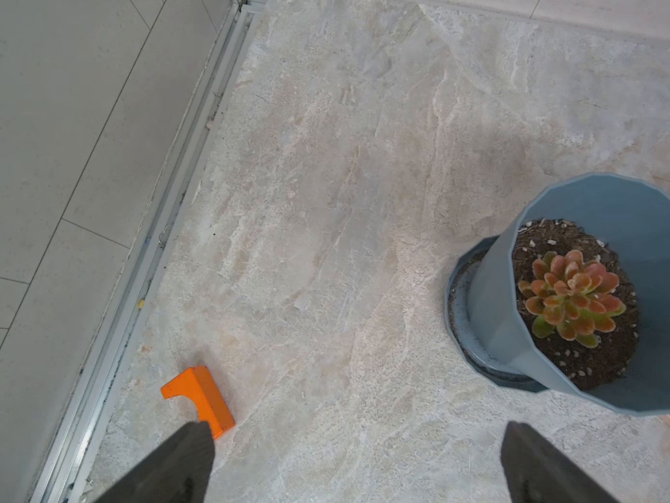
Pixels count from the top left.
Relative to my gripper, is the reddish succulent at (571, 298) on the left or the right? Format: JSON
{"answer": "right"}
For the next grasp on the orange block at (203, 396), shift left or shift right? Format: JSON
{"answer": "left"}
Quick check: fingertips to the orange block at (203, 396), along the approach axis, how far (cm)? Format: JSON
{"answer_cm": 12.6}
